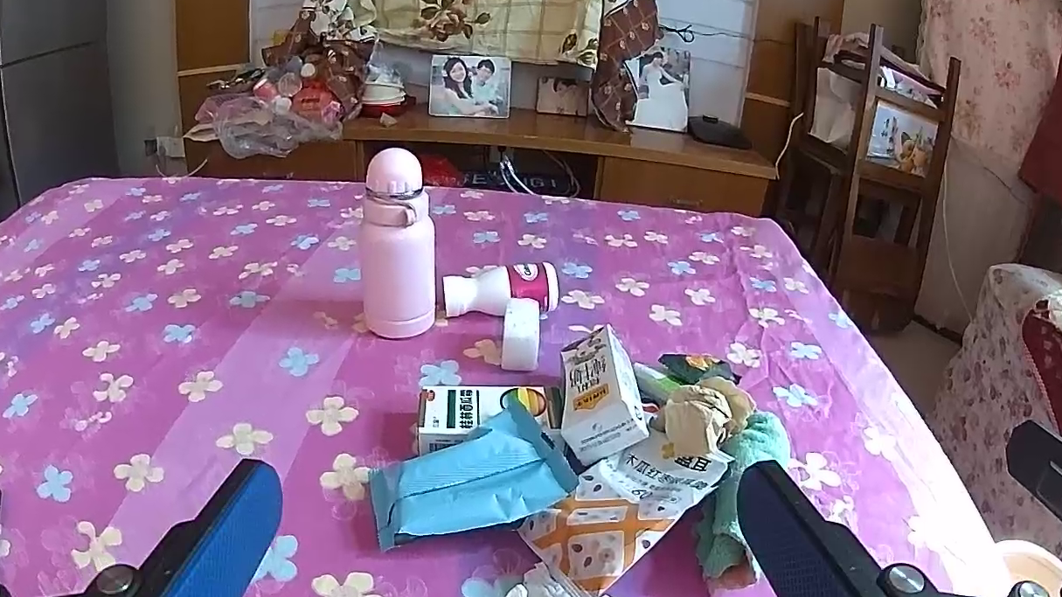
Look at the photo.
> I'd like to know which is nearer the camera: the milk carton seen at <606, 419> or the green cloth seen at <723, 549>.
green cloth
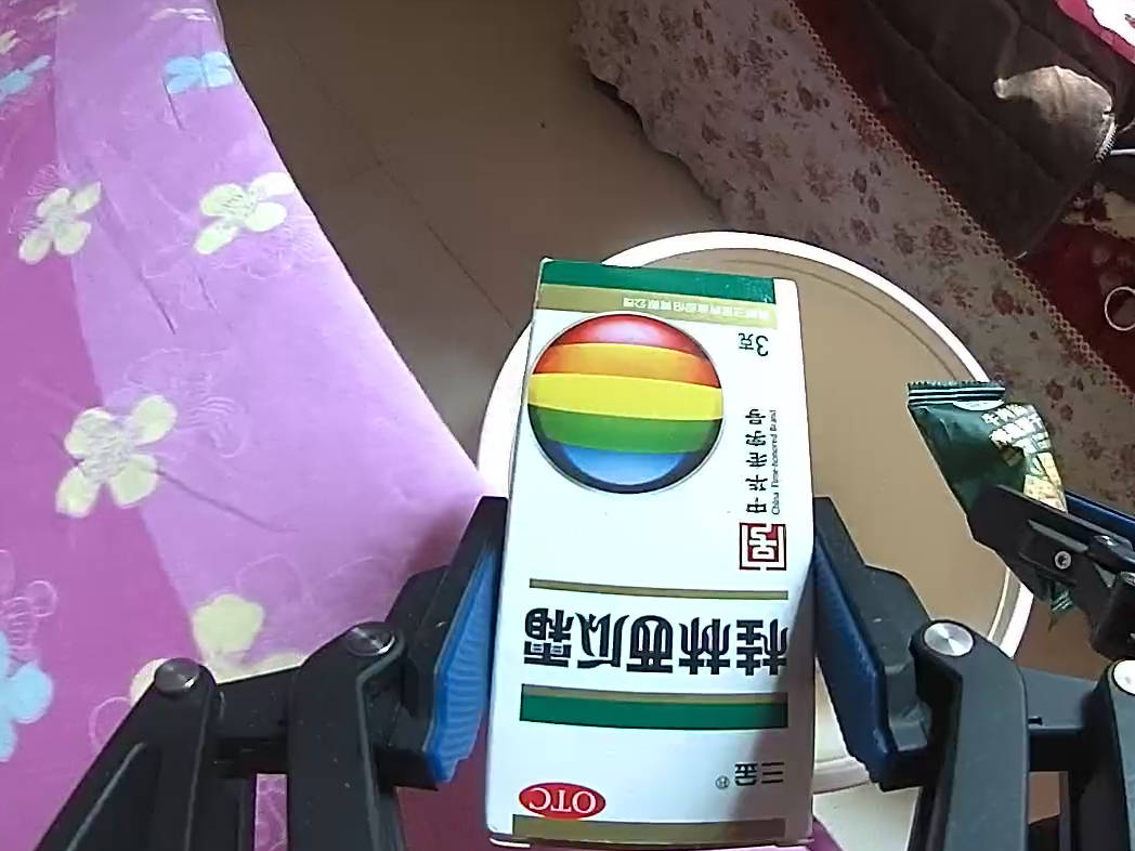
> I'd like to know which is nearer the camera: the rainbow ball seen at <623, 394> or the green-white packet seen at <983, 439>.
rainbow ball
